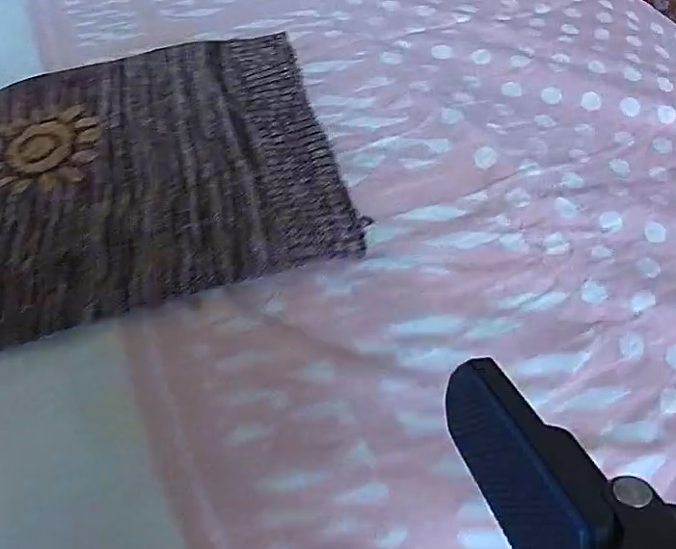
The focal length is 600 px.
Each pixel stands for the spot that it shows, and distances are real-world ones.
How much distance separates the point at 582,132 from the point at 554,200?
1.94 inches

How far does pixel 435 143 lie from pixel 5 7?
0.927 feet

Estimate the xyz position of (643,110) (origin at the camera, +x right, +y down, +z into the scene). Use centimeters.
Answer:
(16.0, -7.5, 26.6)

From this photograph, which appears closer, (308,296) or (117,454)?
(117,454)

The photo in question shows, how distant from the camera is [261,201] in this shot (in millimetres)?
223

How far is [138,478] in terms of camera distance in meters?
0.165

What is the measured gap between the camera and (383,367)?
0.190m

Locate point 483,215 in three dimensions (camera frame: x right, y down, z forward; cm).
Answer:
(5.7, -2.1, 22.6)

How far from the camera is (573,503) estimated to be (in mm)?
77

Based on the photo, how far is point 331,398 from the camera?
183 mm

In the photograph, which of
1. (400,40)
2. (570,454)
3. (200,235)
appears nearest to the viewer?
(570,454)

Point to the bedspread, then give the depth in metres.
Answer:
[531,126], 0.254 metres

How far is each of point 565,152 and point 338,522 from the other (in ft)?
0.585

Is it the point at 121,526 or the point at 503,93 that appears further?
the point at 503,93

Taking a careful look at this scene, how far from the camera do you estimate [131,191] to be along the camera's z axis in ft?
0.741

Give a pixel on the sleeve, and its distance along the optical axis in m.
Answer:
(155, 165), 0.234 m

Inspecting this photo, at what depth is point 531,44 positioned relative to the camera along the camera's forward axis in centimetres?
29.1

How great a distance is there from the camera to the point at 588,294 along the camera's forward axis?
0.207 meters

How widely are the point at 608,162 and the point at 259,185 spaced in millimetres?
155
